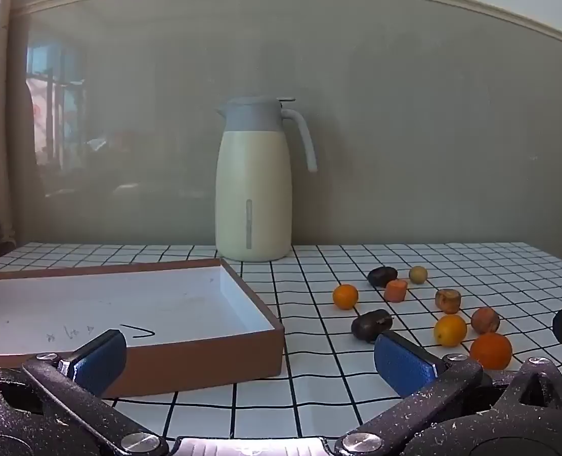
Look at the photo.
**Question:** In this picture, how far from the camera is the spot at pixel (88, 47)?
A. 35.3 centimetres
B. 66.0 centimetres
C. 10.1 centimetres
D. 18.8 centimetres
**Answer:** B.

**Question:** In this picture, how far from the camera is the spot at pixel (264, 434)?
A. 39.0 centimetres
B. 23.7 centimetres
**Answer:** B.

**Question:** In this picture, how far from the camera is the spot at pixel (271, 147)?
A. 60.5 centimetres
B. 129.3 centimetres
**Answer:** A.

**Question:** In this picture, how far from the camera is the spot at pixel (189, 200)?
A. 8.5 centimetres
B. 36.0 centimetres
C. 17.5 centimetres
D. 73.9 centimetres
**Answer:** D.

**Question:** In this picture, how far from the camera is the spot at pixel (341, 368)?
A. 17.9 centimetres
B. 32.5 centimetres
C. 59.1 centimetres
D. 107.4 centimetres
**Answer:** B.

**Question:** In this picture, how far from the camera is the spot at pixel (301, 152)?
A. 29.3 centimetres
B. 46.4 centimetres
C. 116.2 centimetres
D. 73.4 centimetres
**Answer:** D.

